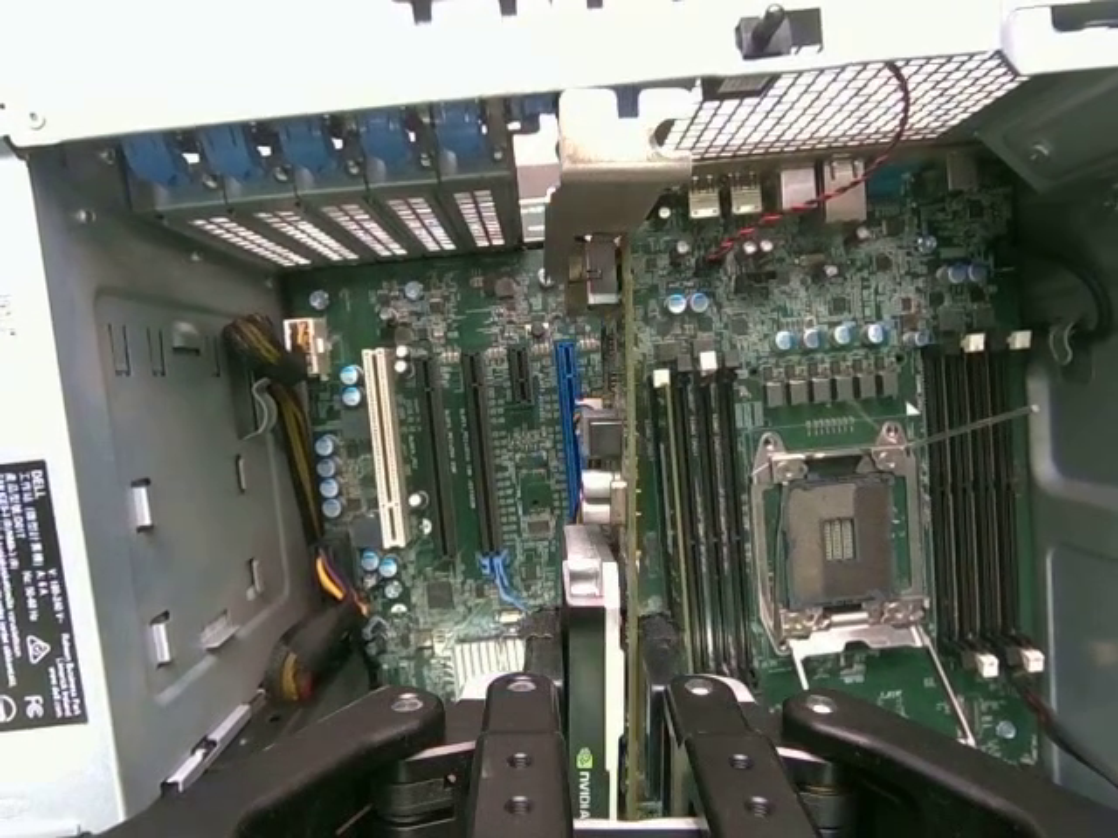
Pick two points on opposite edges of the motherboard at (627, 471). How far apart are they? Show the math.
Physical size ≈ 31.5 cm
Endpoints: (321, 478), (1025, 462)
Size in pixels = √((1025 − 321)² + (478 − 462)²) = 704 px
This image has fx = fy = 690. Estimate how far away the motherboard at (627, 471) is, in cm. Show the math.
Distance = focal length × physical size ÷ size in pixels = 690 × 31.5 ÷ 704 = 30.9 cm
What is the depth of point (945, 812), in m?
0.083
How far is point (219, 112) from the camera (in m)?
0.151
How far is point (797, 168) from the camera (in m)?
0.273
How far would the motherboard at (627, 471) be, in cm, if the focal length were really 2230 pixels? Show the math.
Distance = focal length × physical size ÷ size in pixels = 2230 × 31.5 ÷ 704 = 99.8 cm
